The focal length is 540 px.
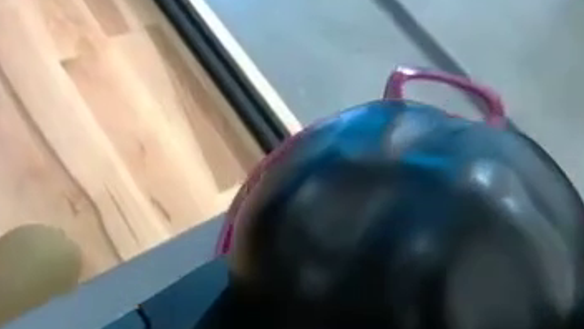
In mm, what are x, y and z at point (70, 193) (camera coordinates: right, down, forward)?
(-149, 20, 392)

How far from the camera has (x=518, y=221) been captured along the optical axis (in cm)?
7.1

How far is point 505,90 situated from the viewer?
1.780 meters

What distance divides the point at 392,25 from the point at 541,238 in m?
1.870

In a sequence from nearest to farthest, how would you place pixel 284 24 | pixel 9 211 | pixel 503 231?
pixel 503 231 → pixel 9 211 → pixel 284 24

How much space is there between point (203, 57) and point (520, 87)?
1.596 m

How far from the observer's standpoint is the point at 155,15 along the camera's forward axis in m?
0.497

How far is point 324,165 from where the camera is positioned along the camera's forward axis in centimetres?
8.1

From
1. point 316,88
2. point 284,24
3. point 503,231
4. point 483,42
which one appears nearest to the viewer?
point 503,231

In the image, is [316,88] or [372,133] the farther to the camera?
[316,88]

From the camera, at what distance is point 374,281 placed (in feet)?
0.239

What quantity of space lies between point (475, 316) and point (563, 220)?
0.067 ft

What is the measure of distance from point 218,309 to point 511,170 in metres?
0.047

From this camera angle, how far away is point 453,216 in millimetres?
71

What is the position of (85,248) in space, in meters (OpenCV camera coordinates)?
(-0.133, 0.055, 0.373)

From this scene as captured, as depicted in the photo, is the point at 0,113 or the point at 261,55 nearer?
the point at 0,113

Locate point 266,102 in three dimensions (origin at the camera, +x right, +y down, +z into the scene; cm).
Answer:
(-1.9, -5.0, 44.4)

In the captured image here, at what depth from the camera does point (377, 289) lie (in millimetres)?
73

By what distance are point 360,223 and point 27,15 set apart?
0.471 metres

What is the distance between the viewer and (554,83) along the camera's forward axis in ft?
6.055

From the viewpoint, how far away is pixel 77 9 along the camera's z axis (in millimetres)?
484

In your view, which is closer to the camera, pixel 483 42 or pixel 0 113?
pixel 0 113

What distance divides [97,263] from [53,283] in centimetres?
4.9
